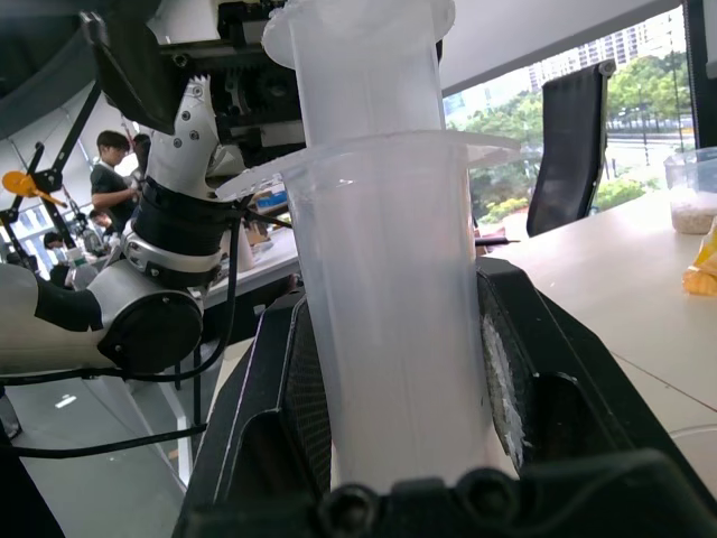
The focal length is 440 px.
I'm trying to figure out if the spot at column 225, row 191 or the spot at column 210, row 262 is closer to the camera. Which? Answer in a sentence.
The spot at column 225, row 191 sits closer.
I need the actual distance from the spot at column 210, row 262 to the spot at column 445, row 461, not the on-screen one. I need it in centimetres. Tell me briefly.
Around 24.6 cm, point to point.
How far off is the spot at column 225, row 191 from the spot at column 301, row 339 (centimetres)? Tell me briefly.
Estimated: 2.9 cm.
Let me know the depth of the spot at column 301, row 339. I need it in centimetres. Answer in a sentence.
It's about 7.8 cm away.
how far away is the spot at column 598, row 369 from the camera in this shot
I need it in centimetres. Tell me briefly.
6.2 cm, roughly.
Camera-to-spot at column 375, row 49 range (centimetres)? Tell me briefly.
Close to 8.1 cm.
More than 20 cm between the camera and the spot at column 445, row 461?
no
How far back from the lens is the spot at column 438, row 178 (centimetres)? Tell me briefly.
Around 7.4 cm.
